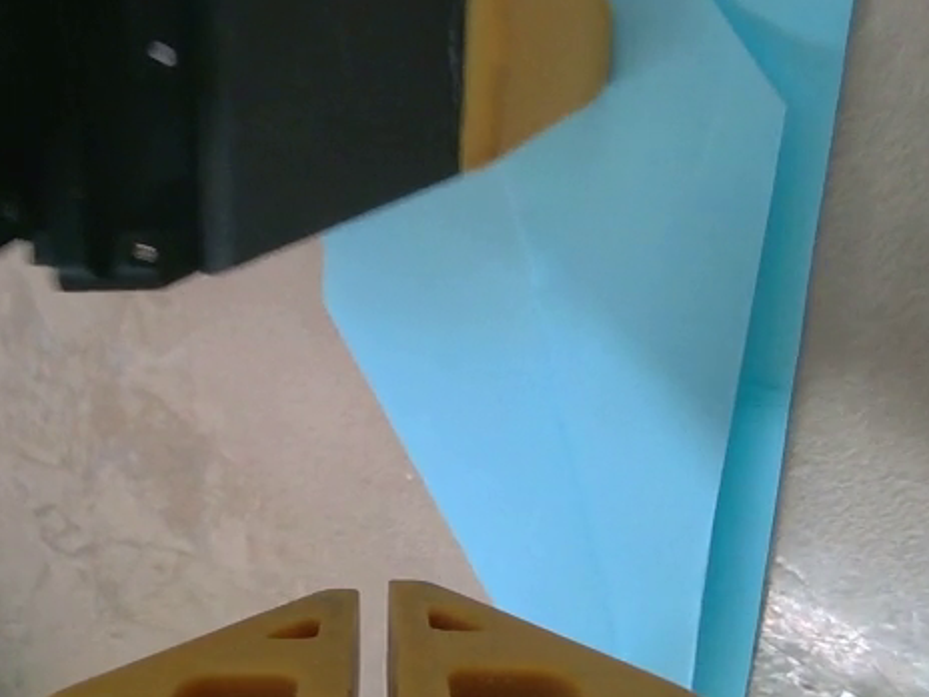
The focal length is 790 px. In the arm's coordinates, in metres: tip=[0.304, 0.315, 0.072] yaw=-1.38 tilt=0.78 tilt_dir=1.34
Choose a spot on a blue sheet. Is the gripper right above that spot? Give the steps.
Blue sheet: pixel (569, 321)
Where the gripper would land: (615, 481)
Offset right in the picture ≈ -0.010 m
Offset up in the picture ≈ 0.027 m
Picture right, in the arm's axes = (cos(yaw), sin(yaw)) = (cos(-1.38), sin(-1.38)) = (0.190, -0.982)
Picture up, in the arm's axes = (-sin(yaw), cos(yaw)) = (0.982, 0.190)
Move = offset right · picture right + offset up · picture up = -0.010 · (0.190, -0.982) + 0.027 · (0.982, 0.190) = (0.025, 0.015) m
Goal = tip + move = (0.304, 0.315) + (0.025, 0.015) = (0.329, 0.330) m
Length of the move = √(0.025² + 0.015²) = 0.029 m
Lined up (within 0.02 m)? 0.029 ≥ 0.02, so no
